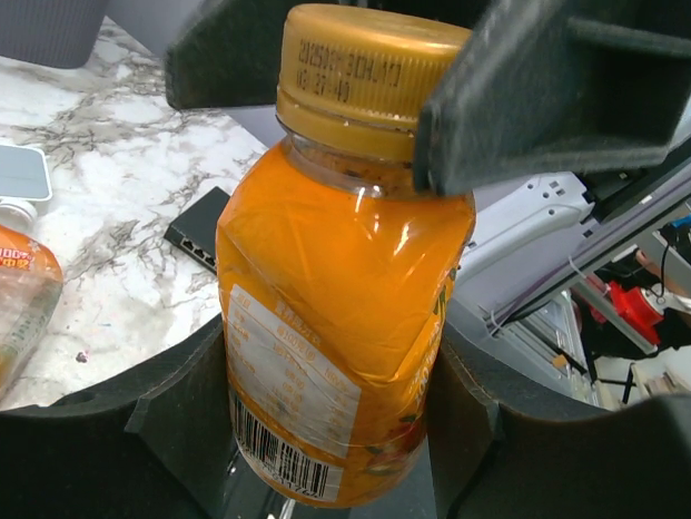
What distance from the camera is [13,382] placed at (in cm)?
32.3

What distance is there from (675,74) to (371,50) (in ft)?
0.25

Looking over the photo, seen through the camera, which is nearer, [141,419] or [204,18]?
[141,419]

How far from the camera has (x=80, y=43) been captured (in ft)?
1.79

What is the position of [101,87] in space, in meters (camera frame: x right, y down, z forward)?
(-0.320, -0.226, 0.572)

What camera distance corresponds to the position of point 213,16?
0.313 feet

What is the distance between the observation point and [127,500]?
0.224ft

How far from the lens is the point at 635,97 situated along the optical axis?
99 mm

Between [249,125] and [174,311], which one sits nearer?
[174,311]

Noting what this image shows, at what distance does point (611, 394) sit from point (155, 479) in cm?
274.0

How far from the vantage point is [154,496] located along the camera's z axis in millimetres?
74

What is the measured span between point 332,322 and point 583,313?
4.590 ft

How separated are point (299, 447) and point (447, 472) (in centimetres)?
3.4

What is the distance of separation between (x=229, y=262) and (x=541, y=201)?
0.42 metres

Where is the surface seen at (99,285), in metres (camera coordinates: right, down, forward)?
(-0.229, 0.024, 0.407)

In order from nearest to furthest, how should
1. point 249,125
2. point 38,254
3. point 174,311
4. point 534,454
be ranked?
1. point 534,454
2. point 38,254
3. point 174,311
4. point 249,125

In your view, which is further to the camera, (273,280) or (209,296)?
(209,296)

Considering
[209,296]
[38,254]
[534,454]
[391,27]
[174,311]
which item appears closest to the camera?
[534,454]

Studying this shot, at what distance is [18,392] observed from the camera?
1.051 ft

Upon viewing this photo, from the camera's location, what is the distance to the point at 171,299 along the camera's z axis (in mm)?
442

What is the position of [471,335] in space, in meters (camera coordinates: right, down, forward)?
(0.210, 0.127, 0.724)

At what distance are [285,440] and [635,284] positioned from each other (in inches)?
56.23

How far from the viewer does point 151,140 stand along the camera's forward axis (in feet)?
1.86
